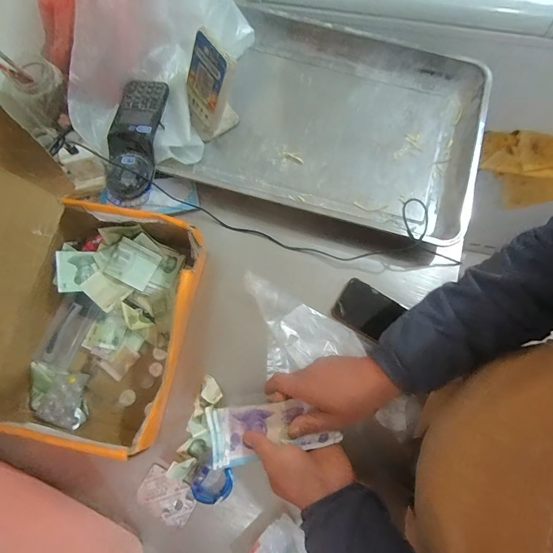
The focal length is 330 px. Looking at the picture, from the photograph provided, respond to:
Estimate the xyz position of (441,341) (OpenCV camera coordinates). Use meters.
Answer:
(0.172, 0.068, 0.350)

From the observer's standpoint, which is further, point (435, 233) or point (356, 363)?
point (435, 233)

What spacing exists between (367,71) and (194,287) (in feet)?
1.847

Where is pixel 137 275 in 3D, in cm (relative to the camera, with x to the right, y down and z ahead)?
(-22.0, -0.2, 52.8)

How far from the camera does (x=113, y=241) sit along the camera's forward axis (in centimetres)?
54.1

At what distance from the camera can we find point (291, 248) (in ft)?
1.926

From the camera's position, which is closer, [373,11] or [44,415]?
[44,415]

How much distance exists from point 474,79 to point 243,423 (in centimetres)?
75.4

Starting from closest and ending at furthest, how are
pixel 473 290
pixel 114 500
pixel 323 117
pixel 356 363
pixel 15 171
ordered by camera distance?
pixel 473 290 < pixel 356 363 < pixel 15 171 < pixel 114 500 < pixel 323 117

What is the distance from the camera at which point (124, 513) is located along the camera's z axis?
0.471 meters

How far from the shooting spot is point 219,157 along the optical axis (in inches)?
25.21

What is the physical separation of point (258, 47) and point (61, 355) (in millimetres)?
687

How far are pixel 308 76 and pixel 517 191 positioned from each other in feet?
2.332

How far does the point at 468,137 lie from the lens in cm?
64.1

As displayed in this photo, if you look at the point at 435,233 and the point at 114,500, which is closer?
the point at 114,500

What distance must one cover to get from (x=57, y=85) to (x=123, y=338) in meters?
0.448

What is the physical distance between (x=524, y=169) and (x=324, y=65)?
0.610 m

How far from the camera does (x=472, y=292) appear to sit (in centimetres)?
35.0

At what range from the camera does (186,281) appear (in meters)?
0.474

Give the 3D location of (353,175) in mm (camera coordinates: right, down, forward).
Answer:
(143, -187, 621)

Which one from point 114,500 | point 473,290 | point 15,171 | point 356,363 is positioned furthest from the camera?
point 114,500

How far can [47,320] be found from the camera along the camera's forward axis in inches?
21.21

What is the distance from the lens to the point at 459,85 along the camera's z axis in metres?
0.668
